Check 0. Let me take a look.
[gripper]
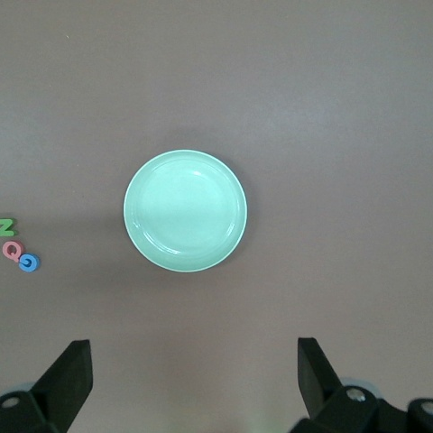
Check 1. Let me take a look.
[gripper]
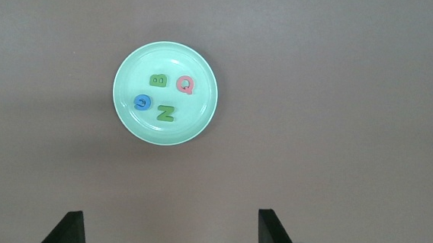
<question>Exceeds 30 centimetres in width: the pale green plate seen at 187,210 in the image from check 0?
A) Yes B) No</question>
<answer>B)</answer>
